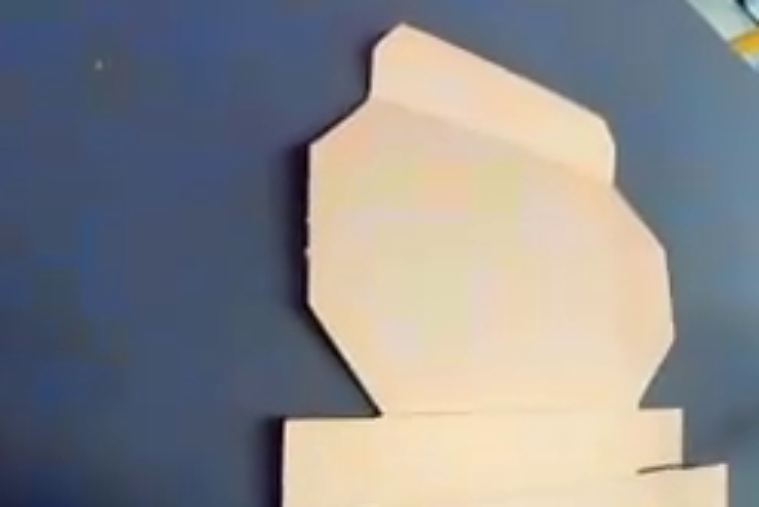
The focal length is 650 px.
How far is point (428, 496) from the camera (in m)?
0.258
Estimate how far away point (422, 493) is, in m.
0.256
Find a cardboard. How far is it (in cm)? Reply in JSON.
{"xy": [348, 465], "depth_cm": 23.9}
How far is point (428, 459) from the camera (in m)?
0.260
